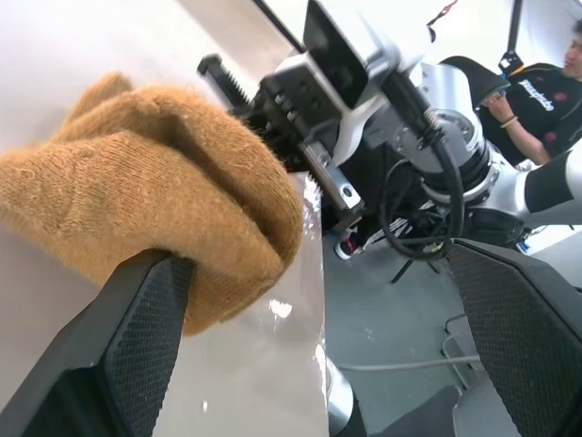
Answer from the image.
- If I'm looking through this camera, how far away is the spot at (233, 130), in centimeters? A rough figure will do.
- I'd estimate 9 cm.
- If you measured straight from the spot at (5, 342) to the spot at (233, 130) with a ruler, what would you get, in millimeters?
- I'd say 82 mm.
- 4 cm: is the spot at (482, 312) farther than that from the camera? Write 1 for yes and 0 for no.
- 1
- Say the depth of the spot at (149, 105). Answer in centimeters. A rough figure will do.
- Roughly 9 cm from the viewpoint.
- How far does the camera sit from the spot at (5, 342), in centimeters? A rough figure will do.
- I'd say 10 cm.
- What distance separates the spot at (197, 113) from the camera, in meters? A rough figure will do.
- About 0.09 m.
